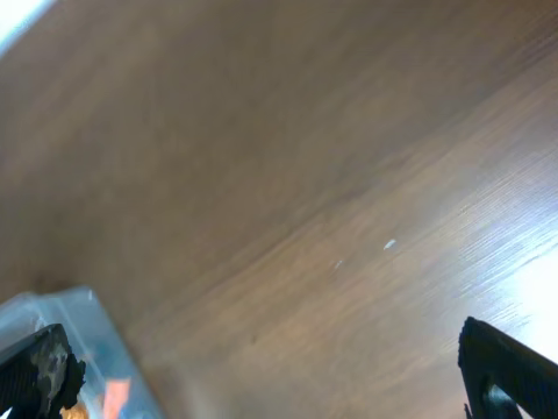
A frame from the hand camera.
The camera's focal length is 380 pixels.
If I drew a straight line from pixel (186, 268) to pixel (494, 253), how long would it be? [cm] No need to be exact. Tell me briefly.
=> Straight-line distance, pixel (186, 268) to pixel (494, 253): 33 cm.
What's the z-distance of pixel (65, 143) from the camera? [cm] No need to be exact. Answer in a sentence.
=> The distance from the camera to pixel (65, 143) is 45 cm.
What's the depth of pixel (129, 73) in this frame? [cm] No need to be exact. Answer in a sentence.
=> Pixel (129, 73) is at a depth of 43 cm.
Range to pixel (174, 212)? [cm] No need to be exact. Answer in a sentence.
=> The depth at pixel (174, 212) is 43 cm.
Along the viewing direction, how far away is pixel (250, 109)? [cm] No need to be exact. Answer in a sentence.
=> Pixel (250, 109) lies at roughly 42 cm from the camera.
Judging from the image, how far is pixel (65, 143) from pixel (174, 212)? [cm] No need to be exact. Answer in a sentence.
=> The distance of pixel (65, 143) from pixel (174, 212) is about 17 cm.
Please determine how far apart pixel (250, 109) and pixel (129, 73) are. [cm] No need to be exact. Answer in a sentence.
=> Pixel (250, 109) and pixel (129, 73) sit about 15 cm from each other.
